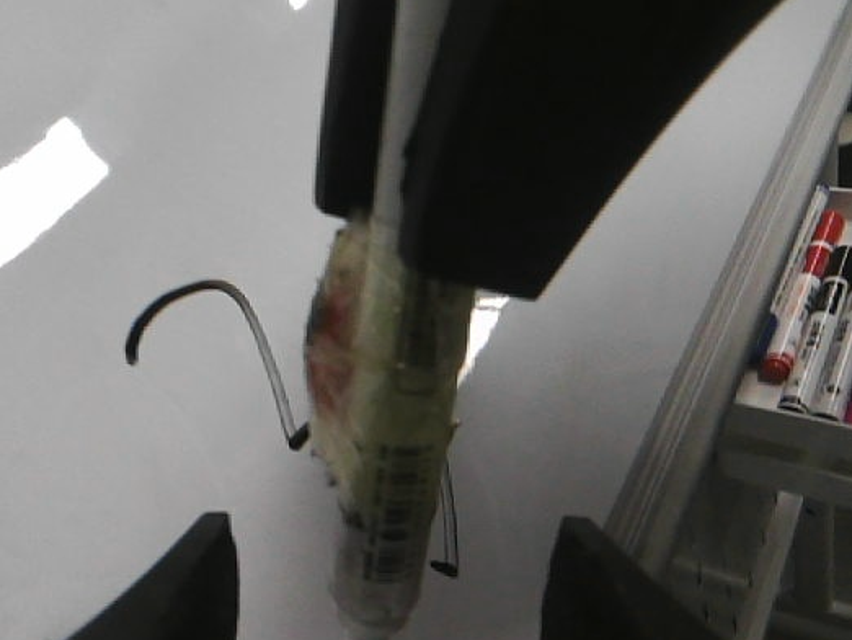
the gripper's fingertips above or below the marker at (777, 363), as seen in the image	Below.
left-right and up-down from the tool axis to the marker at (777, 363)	21 cm to the right / 9 cm down.
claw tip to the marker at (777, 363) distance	38 cm.
